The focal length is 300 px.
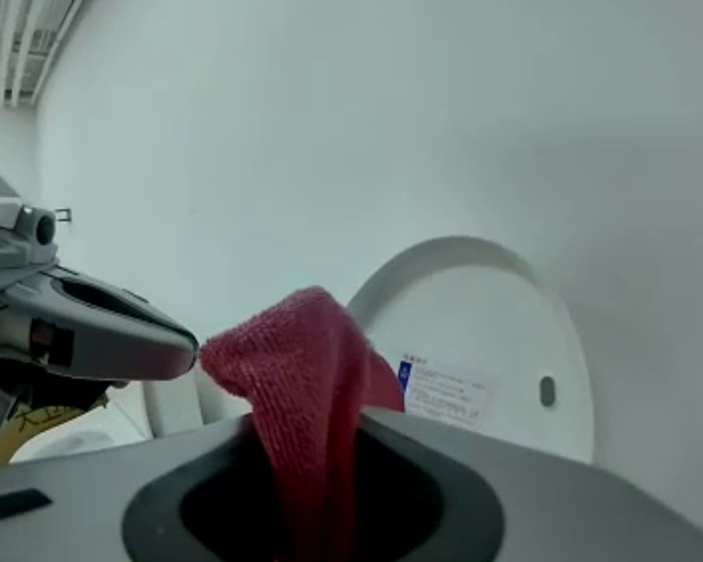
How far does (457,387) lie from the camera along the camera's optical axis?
16.69 inches

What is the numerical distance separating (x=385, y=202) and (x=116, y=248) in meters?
1.292

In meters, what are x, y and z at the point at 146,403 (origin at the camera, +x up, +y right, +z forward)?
(-0.339, -0.538, 0.669)

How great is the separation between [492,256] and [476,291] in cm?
5.5

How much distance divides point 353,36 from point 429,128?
240 mm

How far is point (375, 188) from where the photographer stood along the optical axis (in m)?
0.502

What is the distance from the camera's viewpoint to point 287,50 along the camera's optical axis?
0.531 meters

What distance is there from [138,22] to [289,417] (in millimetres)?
1628

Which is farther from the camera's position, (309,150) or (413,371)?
(309,150)

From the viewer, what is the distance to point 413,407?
0.452 m

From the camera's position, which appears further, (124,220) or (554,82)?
(124,220)

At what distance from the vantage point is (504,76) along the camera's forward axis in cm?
36.6

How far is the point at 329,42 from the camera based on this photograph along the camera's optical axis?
482 mm

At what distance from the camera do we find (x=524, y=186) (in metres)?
0.391

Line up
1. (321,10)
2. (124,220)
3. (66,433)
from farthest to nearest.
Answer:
(124,220) > (66,433) > (321,10)

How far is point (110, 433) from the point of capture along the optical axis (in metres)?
0.720

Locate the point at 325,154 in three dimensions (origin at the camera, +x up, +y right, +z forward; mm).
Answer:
(240, -46, 538)

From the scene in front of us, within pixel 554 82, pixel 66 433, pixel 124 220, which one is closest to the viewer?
pixel 554 82

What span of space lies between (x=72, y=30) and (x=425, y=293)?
3.102 metres

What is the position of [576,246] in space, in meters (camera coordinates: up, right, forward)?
(0.044, 0.314, 0.373)

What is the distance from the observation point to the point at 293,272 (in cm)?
62.3

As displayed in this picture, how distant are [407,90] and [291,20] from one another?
0.341 m

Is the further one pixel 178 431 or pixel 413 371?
pixel 178 431
